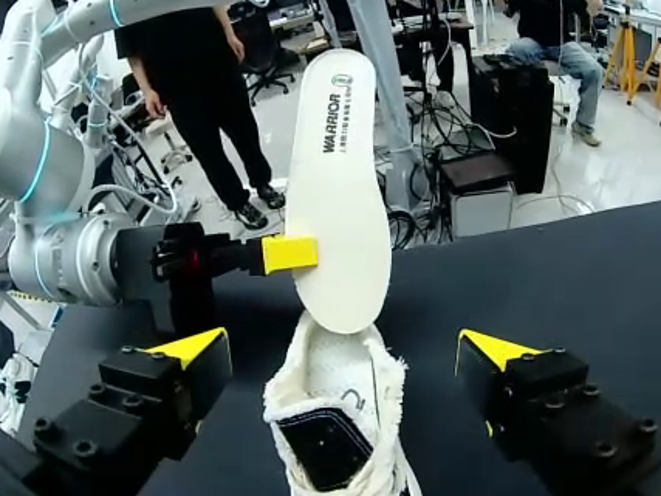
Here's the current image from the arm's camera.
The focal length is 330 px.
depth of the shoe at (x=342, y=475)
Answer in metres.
0.153

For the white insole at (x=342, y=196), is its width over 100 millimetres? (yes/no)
no

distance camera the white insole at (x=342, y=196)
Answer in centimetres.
24.6

